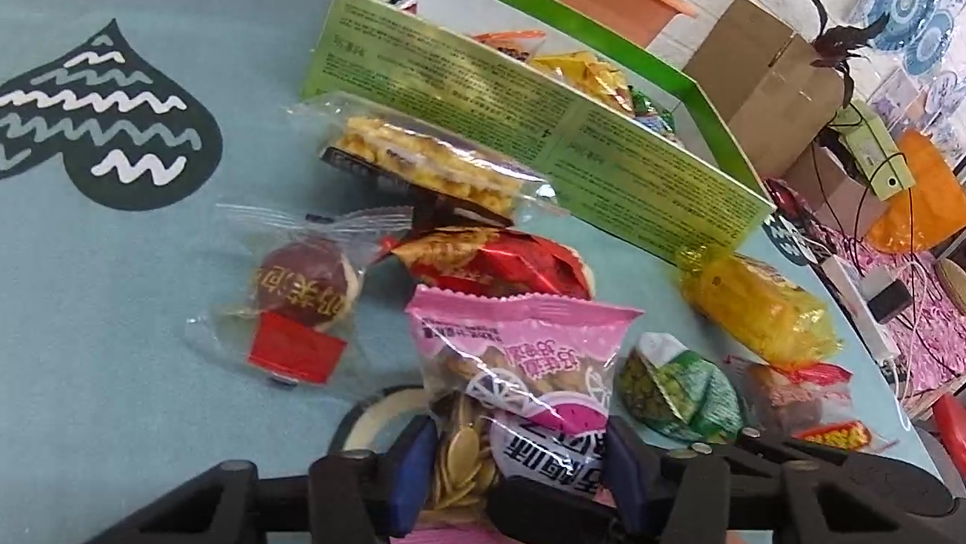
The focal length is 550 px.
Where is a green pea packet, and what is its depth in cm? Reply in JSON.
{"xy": [672, 389], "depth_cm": 20.4}
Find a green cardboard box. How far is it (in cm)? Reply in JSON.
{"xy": [659, 195], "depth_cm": 30.0}
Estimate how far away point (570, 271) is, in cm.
20.0
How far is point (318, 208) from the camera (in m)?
0.22
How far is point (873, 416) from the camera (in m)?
0.36
